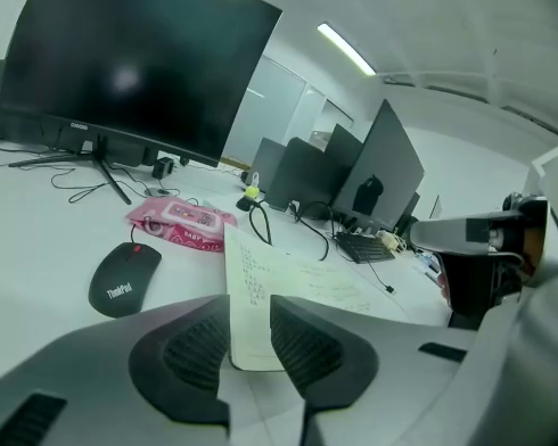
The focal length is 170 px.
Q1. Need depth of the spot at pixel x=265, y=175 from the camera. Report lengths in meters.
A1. 0.740 metres

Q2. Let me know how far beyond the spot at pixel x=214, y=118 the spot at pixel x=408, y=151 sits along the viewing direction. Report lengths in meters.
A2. 0.321 metres

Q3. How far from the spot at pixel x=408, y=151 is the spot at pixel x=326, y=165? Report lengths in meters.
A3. 0.373 metres

